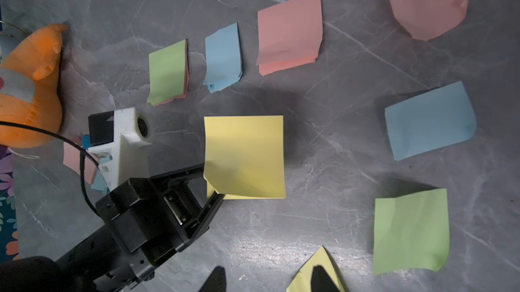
If you slide a card upward over the picture from the bottom, which of the curled pink page @ (427, 15) or the pale green page @ (412, 231) disappears sooner?

the pale green page

Camera's-eye view: which sideways move, right or left, would risk hitting the curled pink page @ (427, 15)?

right

Were the photo printed and hung upside down on a wall, which of the curled pink page @ (427, 15) or the pale green page @ (412, 231) would be seen nearer the ceiling?

the pale green page

